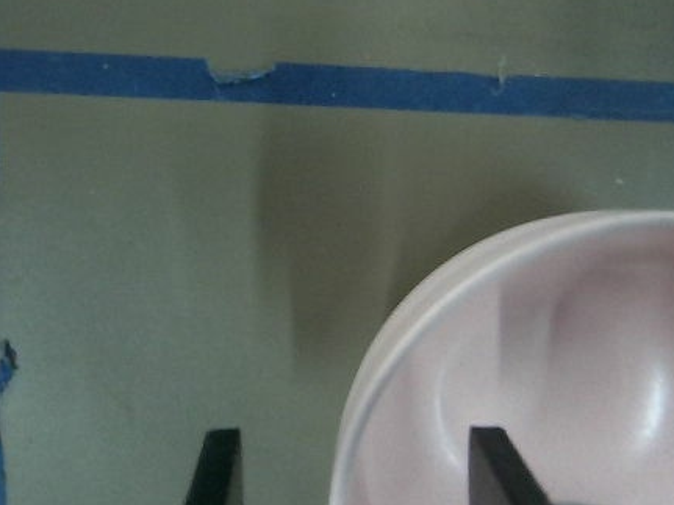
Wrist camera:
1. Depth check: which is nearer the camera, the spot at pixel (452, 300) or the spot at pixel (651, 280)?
The spot at pixel (452, 300).
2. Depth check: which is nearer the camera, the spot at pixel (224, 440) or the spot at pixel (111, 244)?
The spot at pixel (224, 440).
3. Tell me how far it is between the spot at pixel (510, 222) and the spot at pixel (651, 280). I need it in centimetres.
Approx. 4 centimeters.
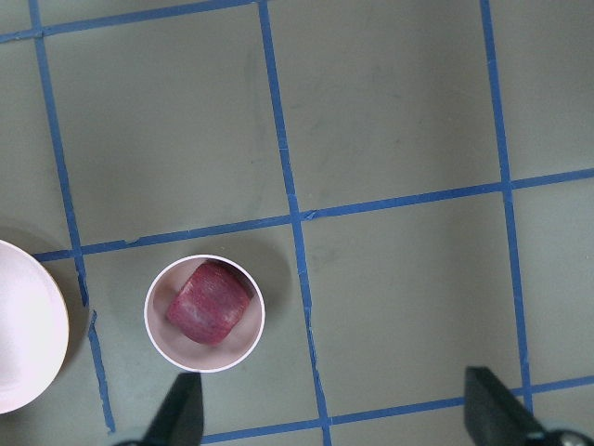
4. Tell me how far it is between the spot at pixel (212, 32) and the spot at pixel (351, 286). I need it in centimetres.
Approx. 31 centimeters.
